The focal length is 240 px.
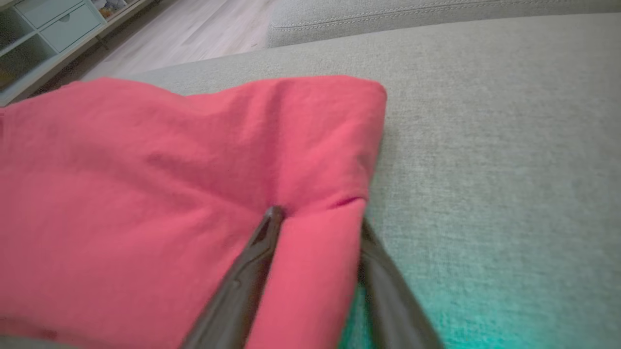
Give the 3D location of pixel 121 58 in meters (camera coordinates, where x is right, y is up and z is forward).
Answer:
(-1.290, 0.925, 1.575)

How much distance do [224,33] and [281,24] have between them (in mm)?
1239

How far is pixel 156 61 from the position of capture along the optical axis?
4.468 feet

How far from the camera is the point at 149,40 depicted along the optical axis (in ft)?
5.426

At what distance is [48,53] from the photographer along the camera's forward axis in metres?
1.404

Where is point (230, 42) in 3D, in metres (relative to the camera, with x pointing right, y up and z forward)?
(-0.425, 0.801, 1.246)

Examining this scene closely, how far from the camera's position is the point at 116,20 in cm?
169.6

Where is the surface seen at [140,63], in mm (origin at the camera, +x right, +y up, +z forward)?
(-1038, 794, 1419)

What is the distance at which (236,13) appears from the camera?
151.5 cm

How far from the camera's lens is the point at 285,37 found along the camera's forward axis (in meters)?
0.388

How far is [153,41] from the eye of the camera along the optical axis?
160.2 cm

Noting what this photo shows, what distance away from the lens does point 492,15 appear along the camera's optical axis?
0.963 ft

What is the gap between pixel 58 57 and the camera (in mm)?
1402

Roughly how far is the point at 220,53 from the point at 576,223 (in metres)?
1.446
